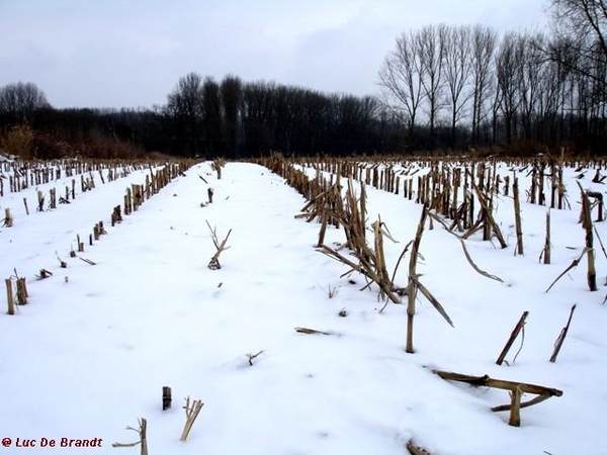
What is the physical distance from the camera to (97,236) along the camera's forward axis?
3.76 m

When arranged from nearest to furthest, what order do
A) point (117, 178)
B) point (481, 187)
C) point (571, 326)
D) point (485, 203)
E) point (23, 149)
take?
point (571, 326)
point (485, 203)
point (481, 187)
point (117, 178)
point (23, 149)

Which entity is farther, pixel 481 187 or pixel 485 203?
pixel 481 187

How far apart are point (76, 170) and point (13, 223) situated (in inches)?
280

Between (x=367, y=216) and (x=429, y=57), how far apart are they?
32.1m

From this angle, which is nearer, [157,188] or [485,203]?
[485,203]

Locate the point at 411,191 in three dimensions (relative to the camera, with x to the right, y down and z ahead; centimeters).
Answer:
(151, -50, 548)

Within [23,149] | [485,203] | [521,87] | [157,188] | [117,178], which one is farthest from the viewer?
[521,87]

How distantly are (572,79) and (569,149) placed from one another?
477 inches

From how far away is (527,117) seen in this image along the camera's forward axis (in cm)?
2847

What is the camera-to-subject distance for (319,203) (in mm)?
4352

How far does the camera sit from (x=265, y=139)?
4347 cm

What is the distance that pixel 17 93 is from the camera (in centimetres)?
4659

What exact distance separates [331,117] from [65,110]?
31942mm

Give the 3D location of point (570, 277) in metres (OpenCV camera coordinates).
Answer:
(1.62, 0.30, 2.37)

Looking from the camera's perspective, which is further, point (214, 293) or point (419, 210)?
point (419, 210)

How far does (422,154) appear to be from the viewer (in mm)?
23828

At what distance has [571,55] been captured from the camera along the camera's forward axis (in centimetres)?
1449

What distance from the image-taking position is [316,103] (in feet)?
161

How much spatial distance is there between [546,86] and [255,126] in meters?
28.0

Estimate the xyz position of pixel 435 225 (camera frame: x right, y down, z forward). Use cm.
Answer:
(134, -2, 395)

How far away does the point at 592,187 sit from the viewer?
570 centimetres

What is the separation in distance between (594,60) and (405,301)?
16147 millimetres
